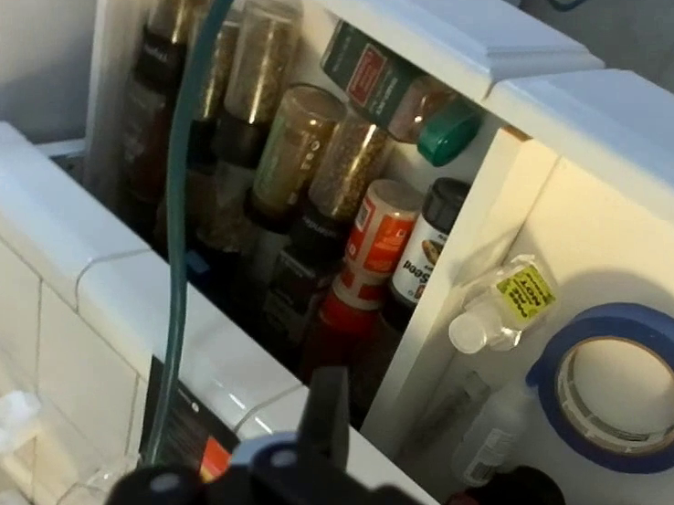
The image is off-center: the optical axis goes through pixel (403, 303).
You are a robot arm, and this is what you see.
Where would the blue tape roll be in the camera's coordinate system (x right, y down, z forward)? Give x, y, z in centimetres.
Answer:
[13.1, 1.0, 39.6]
In centimetres, what is the displacement from the camera's optical center to the translucent bottle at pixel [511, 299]? Use the axes x right, y down, z forward.
Answer:
[6.4, -0.3, 40.0]
